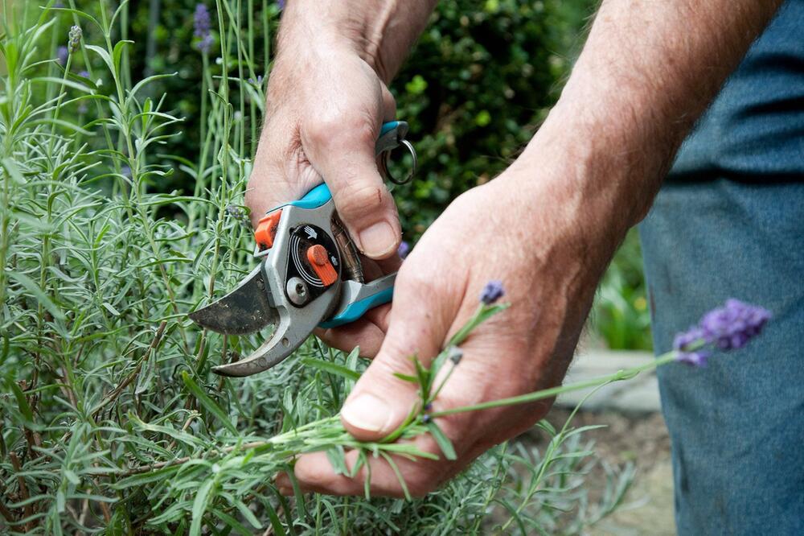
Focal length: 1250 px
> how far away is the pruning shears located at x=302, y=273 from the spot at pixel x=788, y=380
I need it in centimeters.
Roughly 31.0 centimeters.
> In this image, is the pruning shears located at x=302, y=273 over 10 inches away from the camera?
Yep.
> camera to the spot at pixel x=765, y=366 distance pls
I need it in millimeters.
Roughly 739 millimeters.
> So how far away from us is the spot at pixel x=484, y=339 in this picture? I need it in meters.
Roughly 0.522 meters.
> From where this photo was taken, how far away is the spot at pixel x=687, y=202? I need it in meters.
Roughly 0.802 meters.
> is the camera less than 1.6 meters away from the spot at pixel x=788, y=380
Yep.
